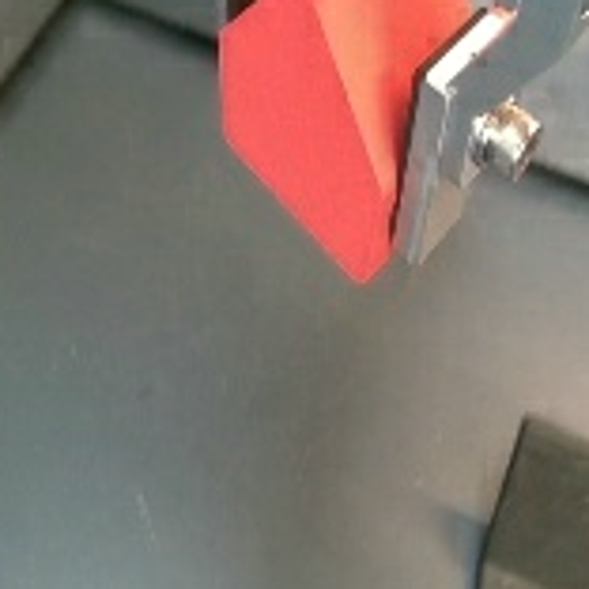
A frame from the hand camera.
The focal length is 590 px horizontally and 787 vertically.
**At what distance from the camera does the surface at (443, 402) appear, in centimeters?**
23.5

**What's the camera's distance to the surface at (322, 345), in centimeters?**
24.2

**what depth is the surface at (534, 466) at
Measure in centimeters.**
19.4

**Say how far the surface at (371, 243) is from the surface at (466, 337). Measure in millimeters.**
127

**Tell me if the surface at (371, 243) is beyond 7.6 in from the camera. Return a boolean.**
False

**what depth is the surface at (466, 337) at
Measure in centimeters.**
24.8

